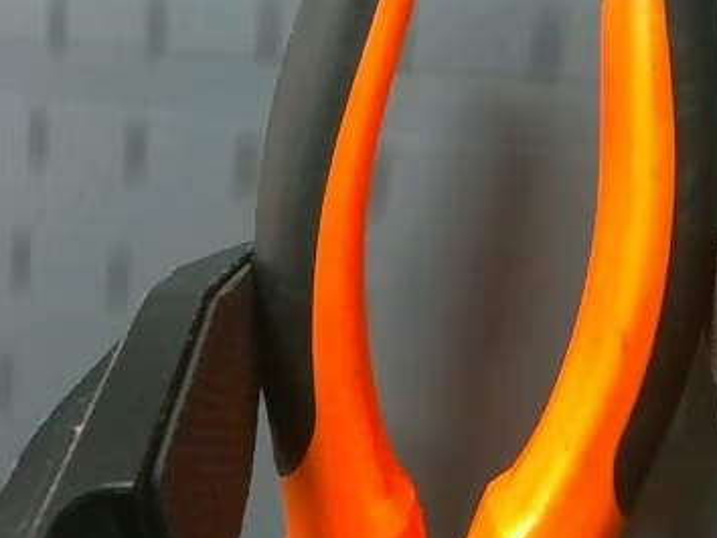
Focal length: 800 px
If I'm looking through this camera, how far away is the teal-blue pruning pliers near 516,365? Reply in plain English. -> I can't see the teal-blue pruning pliers here.
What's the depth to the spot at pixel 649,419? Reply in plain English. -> The depth is 3.3in.
